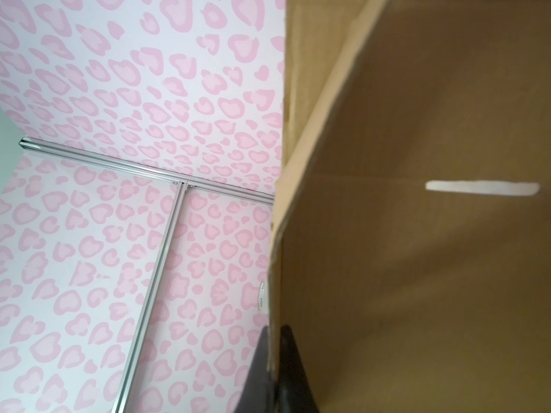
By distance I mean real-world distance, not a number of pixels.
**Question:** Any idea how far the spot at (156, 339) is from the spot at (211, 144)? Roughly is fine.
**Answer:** Approx. 62 centimeters.

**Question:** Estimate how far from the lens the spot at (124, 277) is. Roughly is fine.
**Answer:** Approx. 78 centimeters.

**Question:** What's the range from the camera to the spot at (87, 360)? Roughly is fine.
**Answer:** Approx. 68 centimeters.

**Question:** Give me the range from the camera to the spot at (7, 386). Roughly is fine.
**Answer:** Approx. 62 centimeters.

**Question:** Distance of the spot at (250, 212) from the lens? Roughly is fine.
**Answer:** Approx. 98 centimeters.

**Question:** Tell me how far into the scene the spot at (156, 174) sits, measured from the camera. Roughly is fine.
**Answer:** Approx. 90 centimeters.

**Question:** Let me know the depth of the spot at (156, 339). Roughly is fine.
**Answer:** Approx. 74 centimeters.

